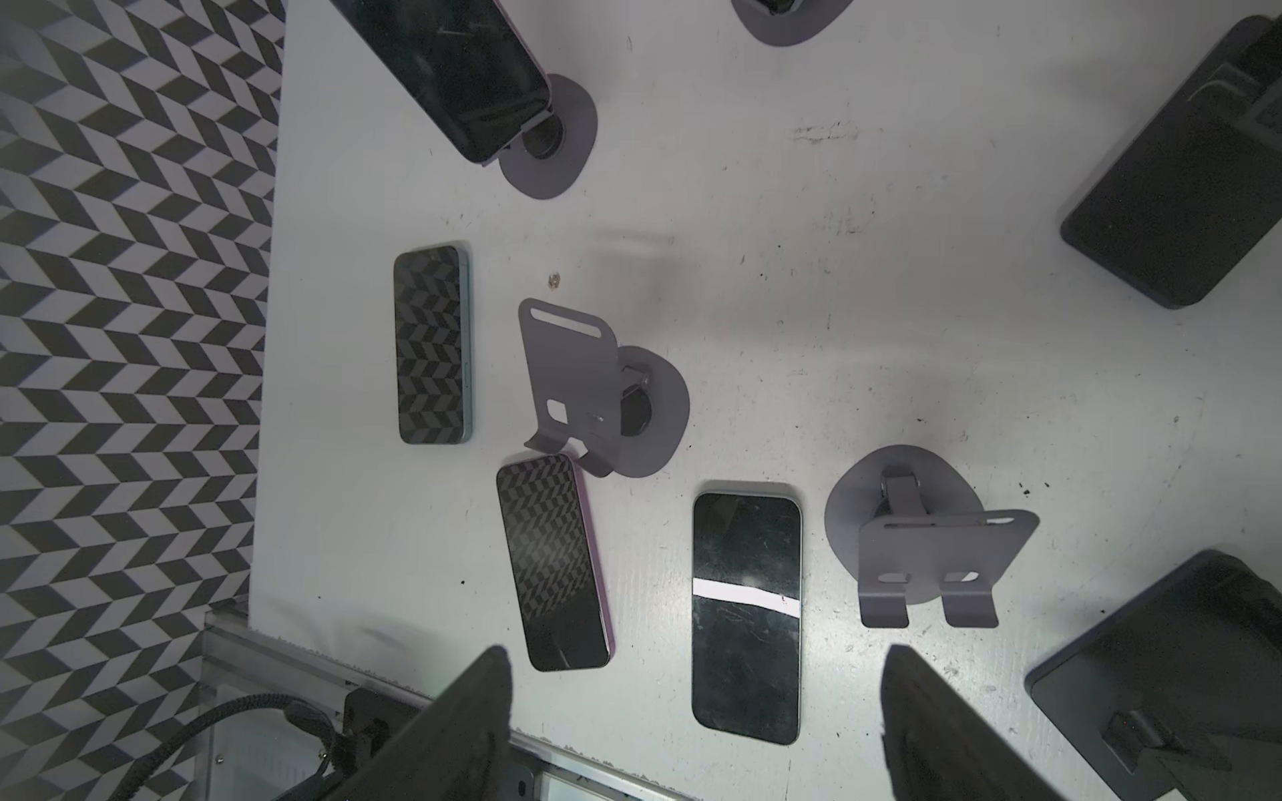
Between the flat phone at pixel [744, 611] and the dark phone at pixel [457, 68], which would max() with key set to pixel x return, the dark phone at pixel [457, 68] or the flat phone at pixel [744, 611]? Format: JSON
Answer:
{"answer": "the flat phone"}
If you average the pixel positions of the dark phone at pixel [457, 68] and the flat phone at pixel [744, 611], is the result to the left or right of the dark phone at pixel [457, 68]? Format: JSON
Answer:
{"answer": "right"}
